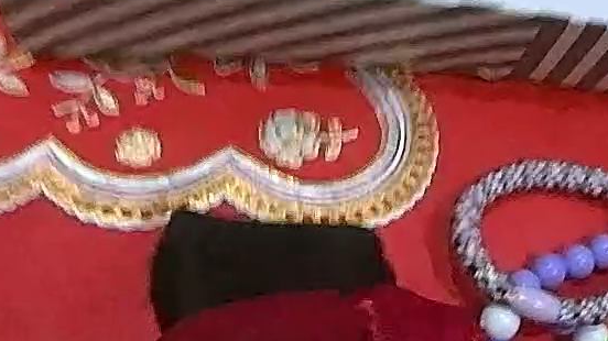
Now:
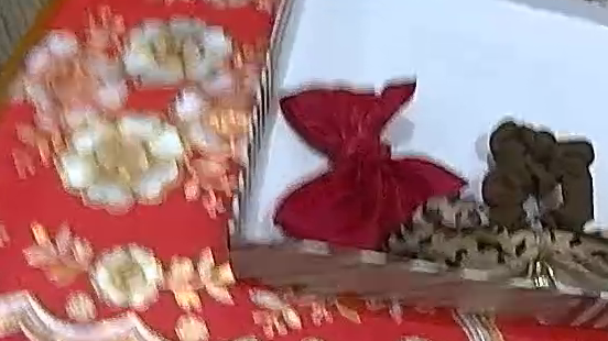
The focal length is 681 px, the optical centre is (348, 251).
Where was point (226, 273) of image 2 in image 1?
[20, 55]
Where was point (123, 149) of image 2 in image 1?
out of view
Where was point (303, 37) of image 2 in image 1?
out of view
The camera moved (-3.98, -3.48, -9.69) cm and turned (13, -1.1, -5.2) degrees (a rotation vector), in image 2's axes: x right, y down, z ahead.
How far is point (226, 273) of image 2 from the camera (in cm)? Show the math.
In image 1: (20, 55)
Lens distortion: too large to triangulate
Estimated depth ≈ 29.4 cm
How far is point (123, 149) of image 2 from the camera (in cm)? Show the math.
In image 1: out of view, so can't triangulate
Estimated depth ≈ 32.1 cm
